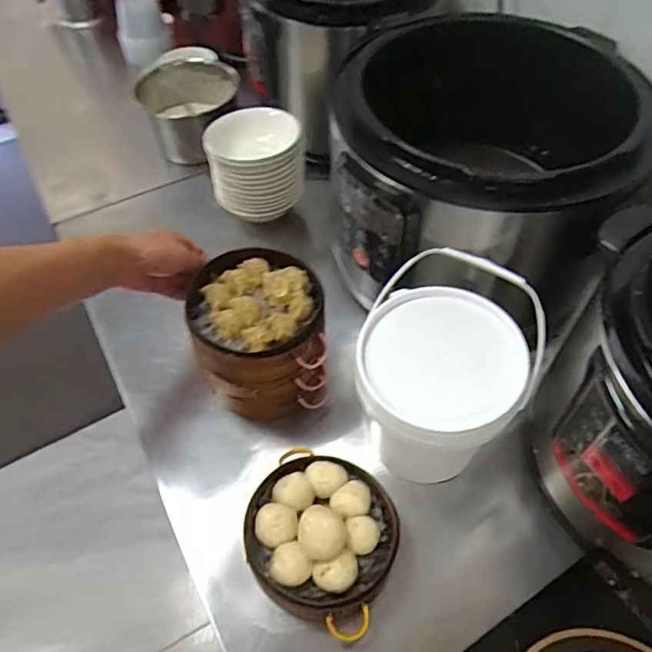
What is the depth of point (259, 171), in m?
0.839
